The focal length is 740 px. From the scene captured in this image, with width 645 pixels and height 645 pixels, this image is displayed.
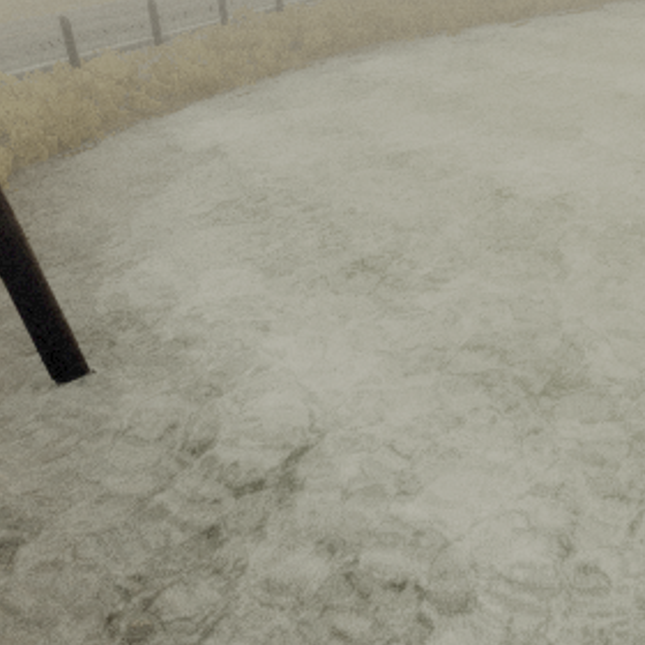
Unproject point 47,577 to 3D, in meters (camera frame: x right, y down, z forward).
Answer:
(-1.46, 1.37, 3.92)

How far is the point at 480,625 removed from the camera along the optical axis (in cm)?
348

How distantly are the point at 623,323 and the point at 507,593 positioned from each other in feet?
10.1

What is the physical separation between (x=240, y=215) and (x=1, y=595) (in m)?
5.41

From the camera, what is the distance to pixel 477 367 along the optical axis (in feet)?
18.0

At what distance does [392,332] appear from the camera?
6.01m

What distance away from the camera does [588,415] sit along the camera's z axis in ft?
16.1

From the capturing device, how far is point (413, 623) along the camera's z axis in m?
3.52

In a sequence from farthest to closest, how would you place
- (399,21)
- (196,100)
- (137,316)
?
1. (399,21)
2. (196,100)
3. (137,316)

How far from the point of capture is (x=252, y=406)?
5206 millimetres

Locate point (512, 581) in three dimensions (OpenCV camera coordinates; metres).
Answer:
(0.99, 1.35, 3.70)

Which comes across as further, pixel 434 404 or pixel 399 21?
pixel 399 21

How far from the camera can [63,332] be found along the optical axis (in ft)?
17.8

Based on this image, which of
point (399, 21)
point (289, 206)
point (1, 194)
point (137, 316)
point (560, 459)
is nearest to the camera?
point (560, 459)

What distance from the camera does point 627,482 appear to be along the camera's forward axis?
431 centimetres

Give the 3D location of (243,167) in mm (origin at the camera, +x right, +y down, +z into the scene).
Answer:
(-1045, -2053, 10078)

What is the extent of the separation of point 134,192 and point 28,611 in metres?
6.49

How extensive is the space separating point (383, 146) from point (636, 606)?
8.11 m

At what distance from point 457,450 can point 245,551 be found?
4.97ft

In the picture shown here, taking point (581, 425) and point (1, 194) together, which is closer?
point (581, 425)

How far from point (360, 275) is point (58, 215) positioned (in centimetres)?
393

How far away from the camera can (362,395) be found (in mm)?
5255

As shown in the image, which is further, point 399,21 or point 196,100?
point 399,21
